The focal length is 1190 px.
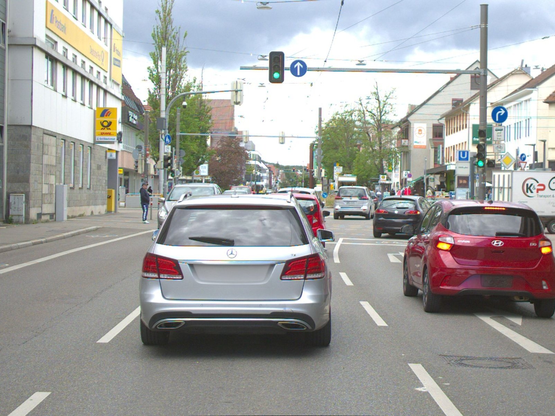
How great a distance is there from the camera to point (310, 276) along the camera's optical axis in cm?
1049

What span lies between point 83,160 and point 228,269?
4234 centimetres

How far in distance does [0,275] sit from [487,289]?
9.76 m

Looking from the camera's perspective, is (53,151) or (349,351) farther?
(53,151)

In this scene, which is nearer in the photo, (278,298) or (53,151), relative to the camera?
(278,298)

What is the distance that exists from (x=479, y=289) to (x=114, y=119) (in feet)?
144

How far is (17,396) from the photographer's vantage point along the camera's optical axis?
885 centimetres

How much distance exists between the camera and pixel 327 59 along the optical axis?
130 ft

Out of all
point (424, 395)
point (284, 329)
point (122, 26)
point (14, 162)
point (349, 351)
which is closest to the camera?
point (424, 395)

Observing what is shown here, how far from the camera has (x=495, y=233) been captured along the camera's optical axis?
14693 millimetres

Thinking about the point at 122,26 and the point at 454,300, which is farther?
the point at 122,26

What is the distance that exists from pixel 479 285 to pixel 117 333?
4588 mm

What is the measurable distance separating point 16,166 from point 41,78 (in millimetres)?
3254

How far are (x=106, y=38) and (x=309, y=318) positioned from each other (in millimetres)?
48033

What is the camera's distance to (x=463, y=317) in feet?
48.9

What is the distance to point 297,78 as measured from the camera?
39415 mm

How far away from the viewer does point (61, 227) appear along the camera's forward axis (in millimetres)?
39705

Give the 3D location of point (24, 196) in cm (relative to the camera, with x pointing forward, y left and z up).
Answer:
(4239, 903, 39)

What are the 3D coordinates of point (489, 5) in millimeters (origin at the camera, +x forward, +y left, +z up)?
(39475, -7059, 6697)

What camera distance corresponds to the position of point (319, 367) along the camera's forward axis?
10482 millimetres

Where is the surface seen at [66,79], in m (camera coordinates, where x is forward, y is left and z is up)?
(47.20, 8.37, 5.07)

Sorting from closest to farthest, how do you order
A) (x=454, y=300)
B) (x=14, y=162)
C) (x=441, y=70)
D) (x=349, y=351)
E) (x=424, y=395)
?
(x=424, y=395) < (x=349, y=351) < (x=454, y=300) < (x=441, y=70) < (x=14, y=162)

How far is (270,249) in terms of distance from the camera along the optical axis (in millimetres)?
10262
